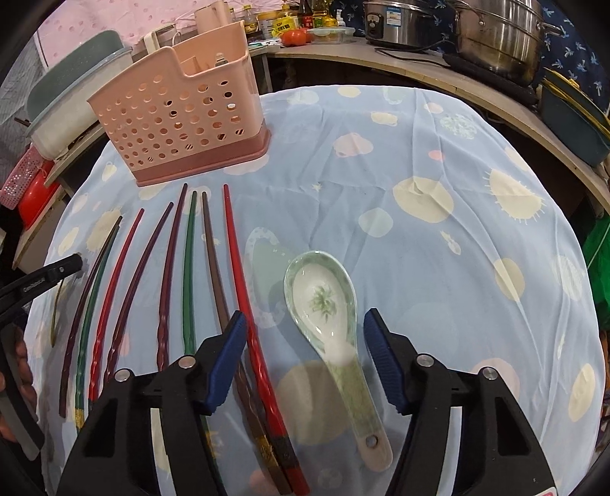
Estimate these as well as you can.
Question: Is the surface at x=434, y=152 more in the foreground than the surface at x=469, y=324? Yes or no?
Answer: No

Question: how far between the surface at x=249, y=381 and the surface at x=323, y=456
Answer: The real-world distance between the surface at x=249, y=381 and the surface at x=323, y=456 is approximately 2.3 in.

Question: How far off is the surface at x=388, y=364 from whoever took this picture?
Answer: Seen from the camera, the surface at x=388, y=364 lies at a depth of 3.2 in.

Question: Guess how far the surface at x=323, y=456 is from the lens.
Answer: The surface at x=323, y=456 lies at roughly 3.5 in from the camera.

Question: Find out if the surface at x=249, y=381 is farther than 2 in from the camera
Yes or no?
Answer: Yes

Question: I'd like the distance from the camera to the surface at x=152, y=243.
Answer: The surface at x=152, y=243 has a depth from the camera of 7.1 in.

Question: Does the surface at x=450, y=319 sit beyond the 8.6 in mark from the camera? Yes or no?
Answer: No

